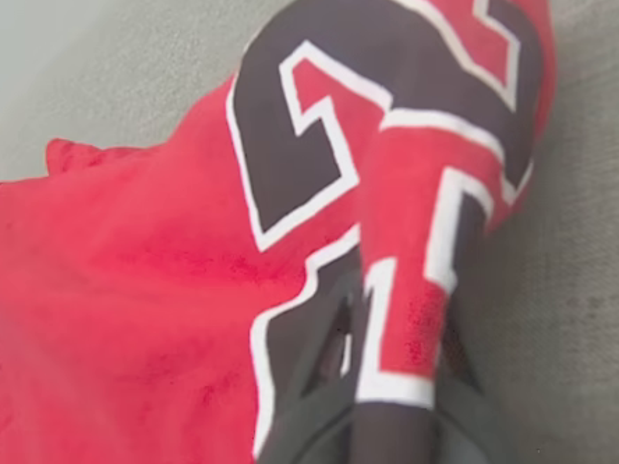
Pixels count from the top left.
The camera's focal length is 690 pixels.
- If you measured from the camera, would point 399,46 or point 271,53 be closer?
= point 399,46
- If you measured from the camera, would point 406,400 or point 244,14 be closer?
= point 406,400
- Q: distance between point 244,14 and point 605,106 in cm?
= 18.6
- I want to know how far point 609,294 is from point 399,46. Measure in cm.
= 5.4
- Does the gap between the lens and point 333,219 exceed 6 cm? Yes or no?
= Yes.
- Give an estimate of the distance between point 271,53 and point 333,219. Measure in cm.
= 3.2
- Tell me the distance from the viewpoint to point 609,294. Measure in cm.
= 11.1
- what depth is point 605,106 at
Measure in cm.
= 12.5
